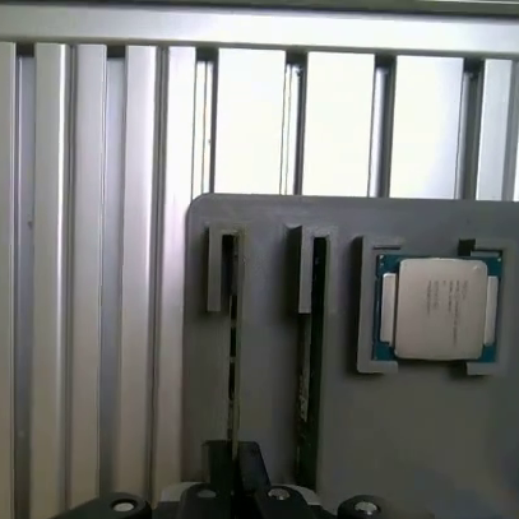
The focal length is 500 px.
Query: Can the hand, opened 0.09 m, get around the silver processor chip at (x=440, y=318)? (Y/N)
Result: Y
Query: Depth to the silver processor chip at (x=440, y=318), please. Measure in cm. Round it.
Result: The depth is 21 cm.
